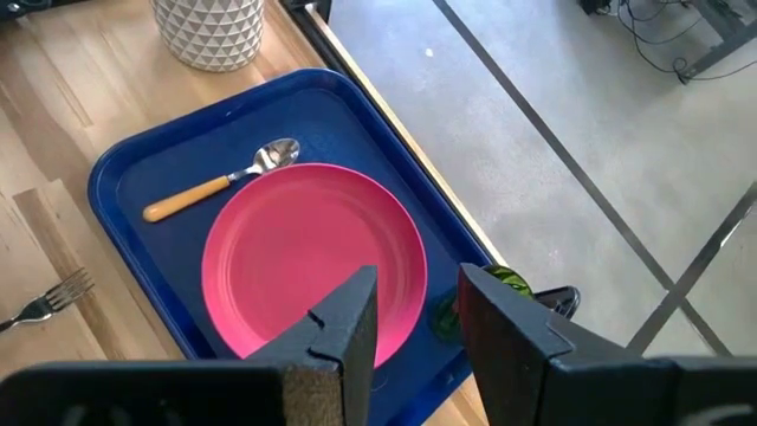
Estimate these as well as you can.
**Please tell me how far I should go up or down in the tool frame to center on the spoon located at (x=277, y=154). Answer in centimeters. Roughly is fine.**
The TCP, moving up or down in the tool frame to center on the spoon located at (x=277, y=154), needs to go 4 centimetres down.

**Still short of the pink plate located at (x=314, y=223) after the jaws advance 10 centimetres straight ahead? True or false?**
True.

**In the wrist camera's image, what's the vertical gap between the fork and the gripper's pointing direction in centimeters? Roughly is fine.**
15 centimetres down relative to the gripper axis.

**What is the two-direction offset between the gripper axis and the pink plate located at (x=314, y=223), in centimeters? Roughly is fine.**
Shift 10 centimetres to the left and 12 centimetres down.

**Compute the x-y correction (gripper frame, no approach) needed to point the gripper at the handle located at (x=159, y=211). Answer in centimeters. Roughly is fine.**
Aligning the claw with the handle located at (x=159, y=211) in the gripper frame takes 27 centimetres to the left and 9 centimetres down.

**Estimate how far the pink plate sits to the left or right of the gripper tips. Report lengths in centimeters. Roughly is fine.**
Should be 10 centimetres to the left.

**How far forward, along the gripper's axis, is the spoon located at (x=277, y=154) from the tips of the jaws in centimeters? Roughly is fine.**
Estimated 38 centimetres.

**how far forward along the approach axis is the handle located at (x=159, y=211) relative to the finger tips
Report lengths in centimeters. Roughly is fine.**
30 centimetres in the pointing direction.

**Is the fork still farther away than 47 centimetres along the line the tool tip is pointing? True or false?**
False.

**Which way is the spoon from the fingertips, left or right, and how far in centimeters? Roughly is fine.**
Just about 15 centimetres to the left.

